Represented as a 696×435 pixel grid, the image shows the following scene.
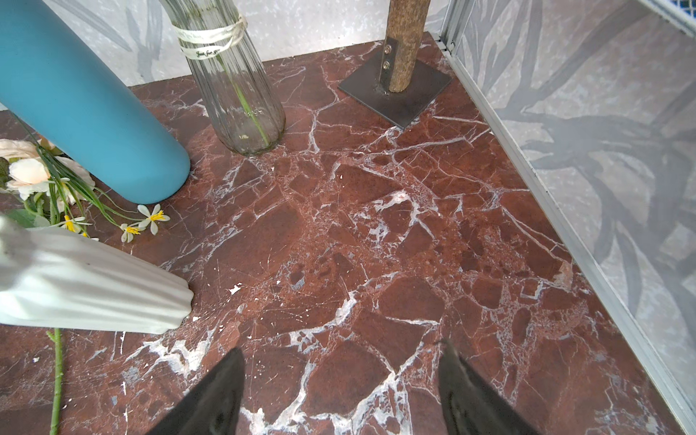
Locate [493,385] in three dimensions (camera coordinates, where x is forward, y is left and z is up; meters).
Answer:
(0.248, -0.156, -0.157)

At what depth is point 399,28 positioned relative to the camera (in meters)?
0.34

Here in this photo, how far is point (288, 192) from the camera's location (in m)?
0.35

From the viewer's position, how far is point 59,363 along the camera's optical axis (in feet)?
0.86

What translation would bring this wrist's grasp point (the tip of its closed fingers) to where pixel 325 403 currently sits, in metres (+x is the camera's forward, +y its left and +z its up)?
(0.150, 0.015, -0.122)

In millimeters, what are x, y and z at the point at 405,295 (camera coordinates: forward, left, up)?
(287, -76, -84)

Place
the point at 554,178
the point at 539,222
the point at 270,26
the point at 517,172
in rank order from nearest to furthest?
the point at 539,222
the point at 517,172
the point at 554,178
the point at 270,26

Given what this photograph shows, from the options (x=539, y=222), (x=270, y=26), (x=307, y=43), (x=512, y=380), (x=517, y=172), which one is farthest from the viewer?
(x=307, y=43)

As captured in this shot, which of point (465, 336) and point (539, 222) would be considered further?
point (539, 222)

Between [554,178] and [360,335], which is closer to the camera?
[360,335]

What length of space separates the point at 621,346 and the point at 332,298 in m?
0.31

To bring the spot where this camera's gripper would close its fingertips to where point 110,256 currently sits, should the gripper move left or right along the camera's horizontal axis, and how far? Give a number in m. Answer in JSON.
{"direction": "left", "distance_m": 0.180}

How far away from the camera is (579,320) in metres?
0.27

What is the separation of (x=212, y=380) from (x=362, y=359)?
0.22m

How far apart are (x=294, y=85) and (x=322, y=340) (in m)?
0.39

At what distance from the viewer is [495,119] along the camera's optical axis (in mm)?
454

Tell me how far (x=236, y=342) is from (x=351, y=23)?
541 millimetres

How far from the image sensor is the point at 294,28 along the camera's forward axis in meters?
0.46

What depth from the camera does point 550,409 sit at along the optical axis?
0.24m

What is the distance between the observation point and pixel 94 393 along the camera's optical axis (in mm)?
255

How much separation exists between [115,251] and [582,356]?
459 millimetres

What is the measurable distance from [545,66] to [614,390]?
0.39 metres

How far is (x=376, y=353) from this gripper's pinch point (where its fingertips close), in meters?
0.19

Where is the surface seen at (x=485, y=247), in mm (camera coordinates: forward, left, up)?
(309, -184, -33)

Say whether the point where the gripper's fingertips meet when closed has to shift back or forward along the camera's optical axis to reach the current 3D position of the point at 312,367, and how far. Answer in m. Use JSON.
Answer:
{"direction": "forward", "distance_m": 0.164}

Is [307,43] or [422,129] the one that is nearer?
[422,129]

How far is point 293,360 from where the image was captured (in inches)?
10.32
